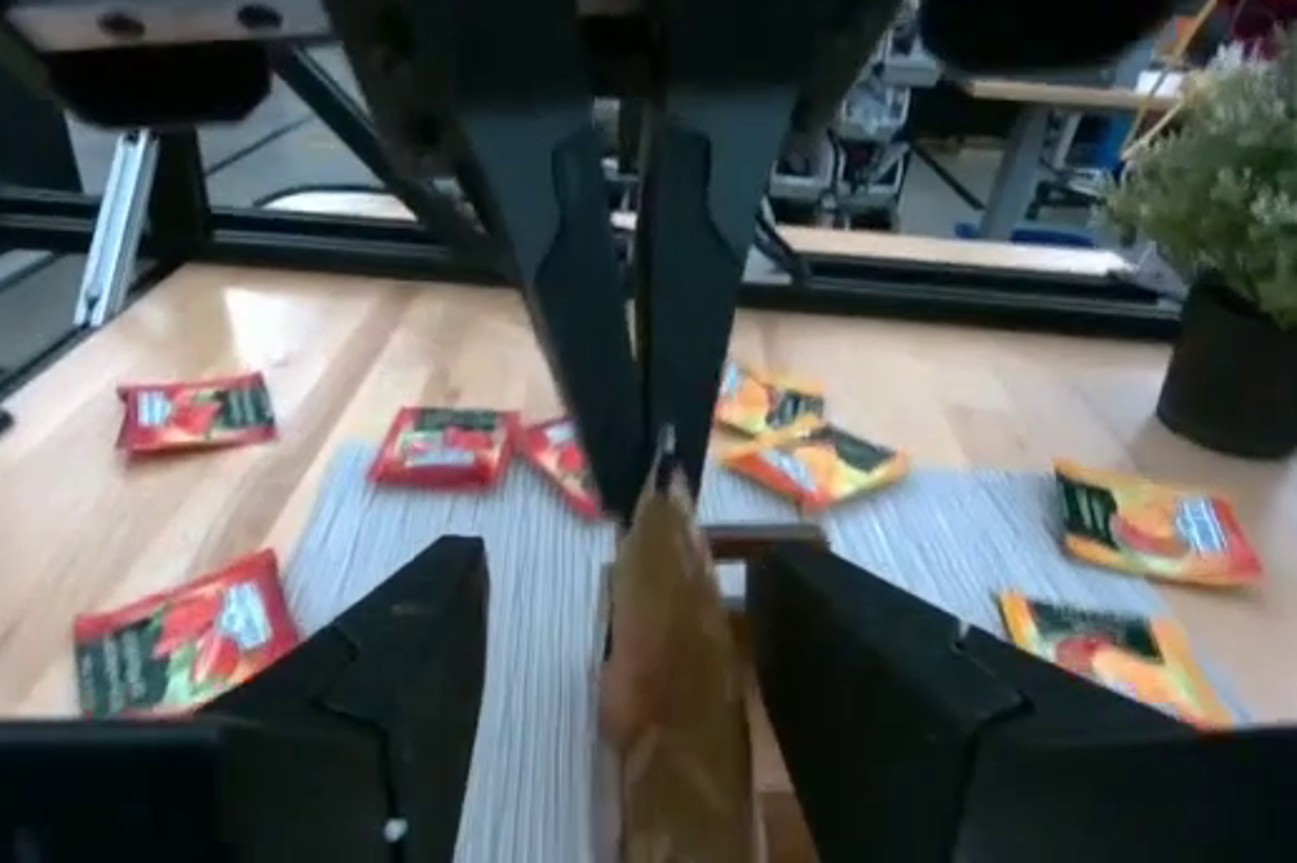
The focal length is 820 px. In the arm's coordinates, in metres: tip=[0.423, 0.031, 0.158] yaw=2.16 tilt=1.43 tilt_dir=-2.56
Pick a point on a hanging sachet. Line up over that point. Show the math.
Hanging sachet: at (673, 651)
Spot straight below the gripper: (617, 554)
Offset right in the image ~ 0.005 m
Offset up in the image ~ -0.020 m
Image right, in the arm's axes = (cos(yaw), sin(yaw)) = (cos(2.16), sin(2.16)) = (-0.556, 0.831)
Image up, in the arm's axes = (-sin(yaw), cos(yaw)) = (-0.831, -0.556)
Move = offset right * image right + offset up * image up = 0.005 * (-0.556, 0.831) + (-0.020) * (-0.831, -0.556) = (0.014, 0.015) m
Goal = tip + move = (0.423, 0.031) + (0.014, 0.015) = (0.437, 0.046) m
Distance to move = sqrt(0.014**2 + 0.015**2) = 0.021 m
Lined up before the move (within 0.02 m)? 0.021 >= 0.02, so no
